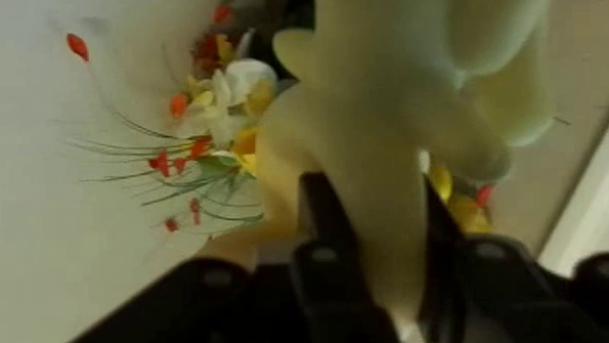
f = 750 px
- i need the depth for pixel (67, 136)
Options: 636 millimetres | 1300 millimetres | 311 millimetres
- 636 millimetres
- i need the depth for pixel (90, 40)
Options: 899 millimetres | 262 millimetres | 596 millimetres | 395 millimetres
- 596 millimetres
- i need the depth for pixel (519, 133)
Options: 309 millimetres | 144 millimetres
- 144 millimetres
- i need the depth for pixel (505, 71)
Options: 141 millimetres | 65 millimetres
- 141 millimetres
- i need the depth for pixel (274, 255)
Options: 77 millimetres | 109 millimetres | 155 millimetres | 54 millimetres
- 155 millimetres
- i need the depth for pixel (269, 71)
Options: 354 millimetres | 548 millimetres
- 548 millimetres
